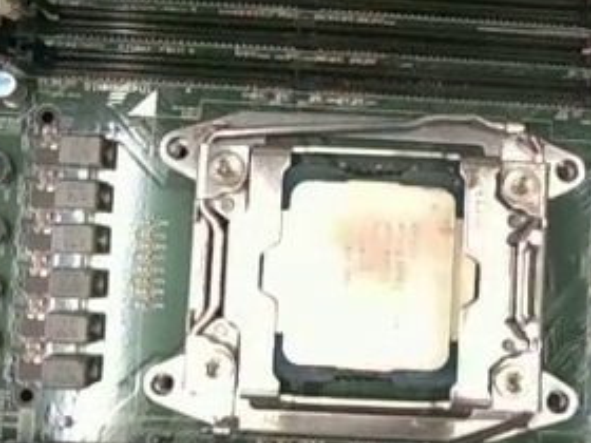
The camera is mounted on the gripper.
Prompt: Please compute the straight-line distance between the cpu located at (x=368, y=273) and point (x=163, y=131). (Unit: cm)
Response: 6.1 centimetres

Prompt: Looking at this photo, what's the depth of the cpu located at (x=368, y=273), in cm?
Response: 19.4 centimetres

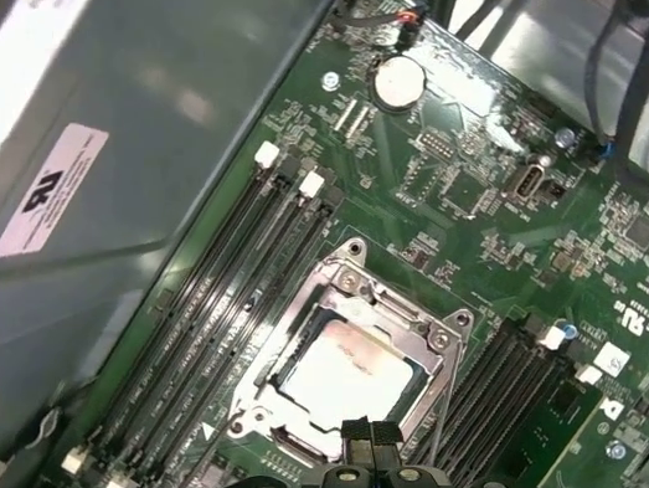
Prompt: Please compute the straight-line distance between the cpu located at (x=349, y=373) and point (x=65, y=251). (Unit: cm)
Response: 12.4 centimetres

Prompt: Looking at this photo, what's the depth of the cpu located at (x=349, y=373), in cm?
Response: 20.7 centimetres

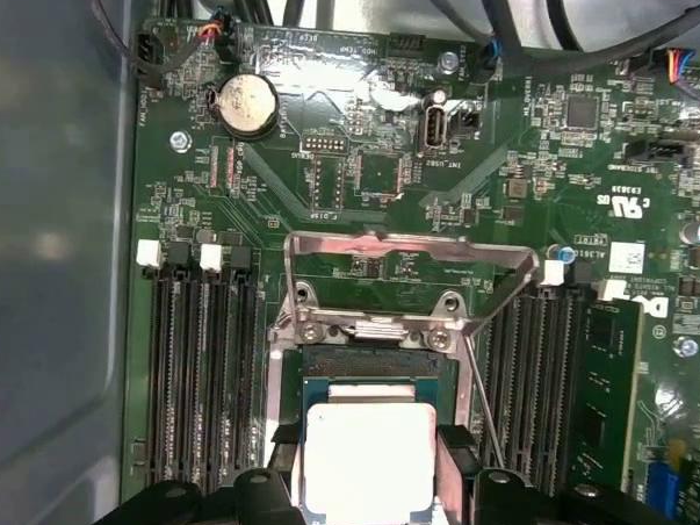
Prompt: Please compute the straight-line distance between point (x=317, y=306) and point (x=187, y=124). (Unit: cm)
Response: 8.1 centimetres

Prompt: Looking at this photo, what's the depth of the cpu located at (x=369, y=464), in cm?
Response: 14.4 centimetres

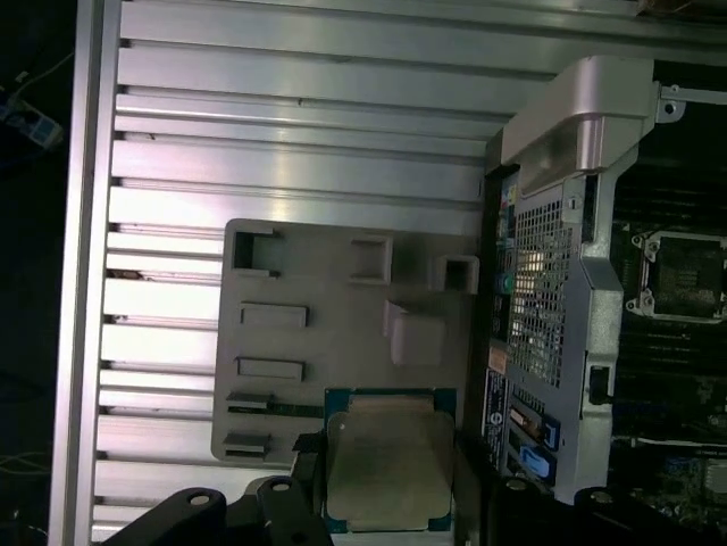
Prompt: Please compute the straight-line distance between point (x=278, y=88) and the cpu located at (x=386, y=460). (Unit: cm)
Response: 33.8 centimetres

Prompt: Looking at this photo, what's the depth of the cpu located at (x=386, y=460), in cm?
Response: 14.6 centimetres

